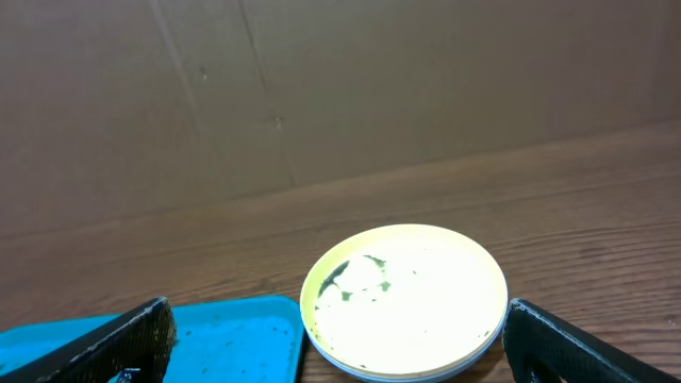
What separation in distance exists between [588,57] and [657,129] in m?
0.156

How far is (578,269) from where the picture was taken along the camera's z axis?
322 mm

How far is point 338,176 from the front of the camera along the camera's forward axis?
64.2 centimetres

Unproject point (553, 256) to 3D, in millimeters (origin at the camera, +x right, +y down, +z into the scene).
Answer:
(217, 67, 344)

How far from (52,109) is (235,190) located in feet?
1.177

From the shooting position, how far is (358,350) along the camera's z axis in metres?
0.290

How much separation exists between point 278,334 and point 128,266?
332mm

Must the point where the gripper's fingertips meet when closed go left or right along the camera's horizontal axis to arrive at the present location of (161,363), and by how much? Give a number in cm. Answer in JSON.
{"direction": "left", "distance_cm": 4.6}

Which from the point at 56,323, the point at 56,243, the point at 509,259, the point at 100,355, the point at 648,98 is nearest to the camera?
the point at 100,355

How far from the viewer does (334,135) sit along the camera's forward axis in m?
0.607

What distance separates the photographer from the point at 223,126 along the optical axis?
616 mm

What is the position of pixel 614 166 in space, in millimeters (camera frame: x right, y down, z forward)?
(376, -32, 463)

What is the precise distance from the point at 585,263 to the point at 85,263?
70.7 centimetres

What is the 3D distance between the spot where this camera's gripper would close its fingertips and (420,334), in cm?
22.5

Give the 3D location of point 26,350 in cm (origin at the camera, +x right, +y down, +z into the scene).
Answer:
(-36.3, 18.7, 40.0)

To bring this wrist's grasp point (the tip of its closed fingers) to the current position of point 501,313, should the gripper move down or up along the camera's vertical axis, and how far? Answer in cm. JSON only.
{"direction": "down", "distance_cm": 6.1}

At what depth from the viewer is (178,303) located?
418 millimetres

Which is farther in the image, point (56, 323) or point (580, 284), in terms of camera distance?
point (56, 323)

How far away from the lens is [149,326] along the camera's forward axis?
0.273ft

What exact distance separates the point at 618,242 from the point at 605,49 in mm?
324

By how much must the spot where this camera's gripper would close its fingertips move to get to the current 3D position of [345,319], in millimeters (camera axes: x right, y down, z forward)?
(8, 86, 226)

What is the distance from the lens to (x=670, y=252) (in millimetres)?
314

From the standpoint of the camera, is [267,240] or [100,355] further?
[267,240]

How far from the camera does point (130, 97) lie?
1.983 ft

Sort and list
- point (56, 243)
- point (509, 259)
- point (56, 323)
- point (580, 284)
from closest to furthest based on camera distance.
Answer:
point (580, 284) < point (509, 259) < point (56, 323) < point (56, 243)

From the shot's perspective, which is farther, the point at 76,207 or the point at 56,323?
the point at 76,207

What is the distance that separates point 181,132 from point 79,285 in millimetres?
292
